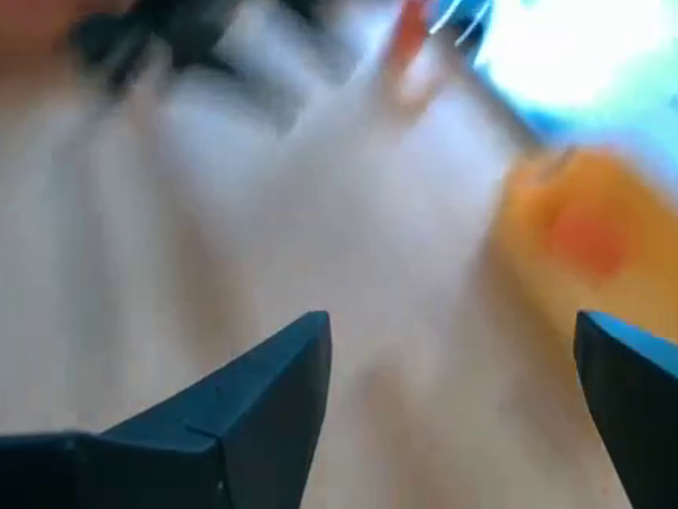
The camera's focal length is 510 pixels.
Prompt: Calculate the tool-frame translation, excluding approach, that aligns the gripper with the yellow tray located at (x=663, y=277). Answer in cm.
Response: Right 18.2 centimetres, down 10.5 centimetres

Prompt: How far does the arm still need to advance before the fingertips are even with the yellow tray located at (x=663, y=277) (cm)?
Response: 26.1 centimetres

